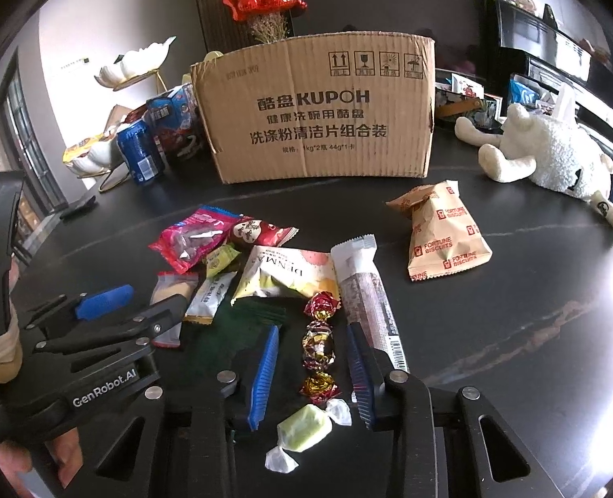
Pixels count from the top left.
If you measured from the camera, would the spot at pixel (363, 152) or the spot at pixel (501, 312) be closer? The spot at pixel (501, 312)
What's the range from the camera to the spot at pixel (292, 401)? 4.5 inches
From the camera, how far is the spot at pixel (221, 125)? 8.8 inches
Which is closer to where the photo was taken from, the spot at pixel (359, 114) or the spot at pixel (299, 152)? The spot at pixel (359, 114)
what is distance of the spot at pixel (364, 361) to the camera 3.3 inches
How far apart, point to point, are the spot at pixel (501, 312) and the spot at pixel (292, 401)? 5.8 inches
